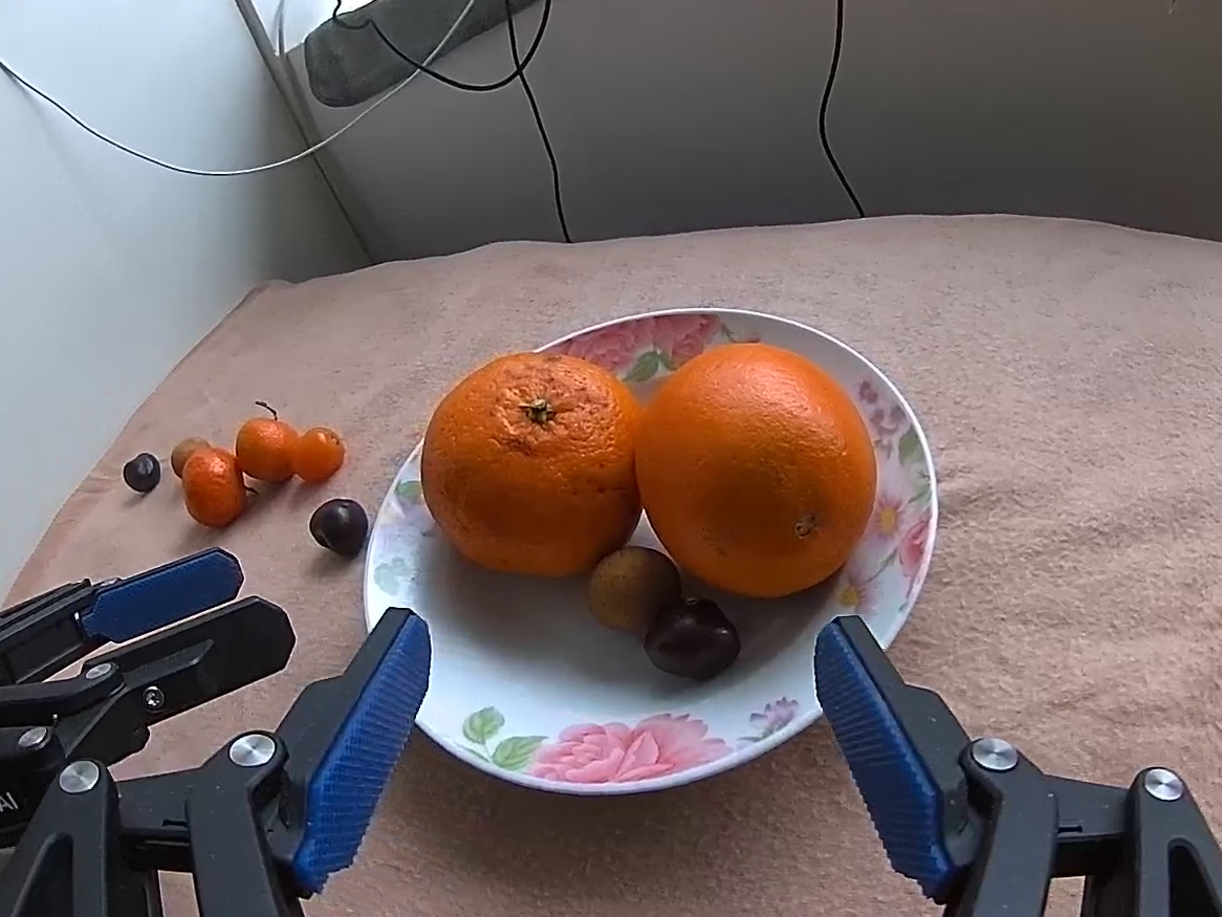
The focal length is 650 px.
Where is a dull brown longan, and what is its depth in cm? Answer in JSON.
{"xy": [632, 587], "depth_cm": 17.6}
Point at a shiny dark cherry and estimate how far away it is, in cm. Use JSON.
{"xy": [693, 639], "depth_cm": 16.2}
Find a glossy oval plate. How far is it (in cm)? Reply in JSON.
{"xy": [614, 752], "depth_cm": 14.3}
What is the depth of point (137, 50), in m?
0.351
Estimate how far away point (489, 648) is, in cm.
18.8
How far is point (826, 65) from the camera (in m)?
0.363
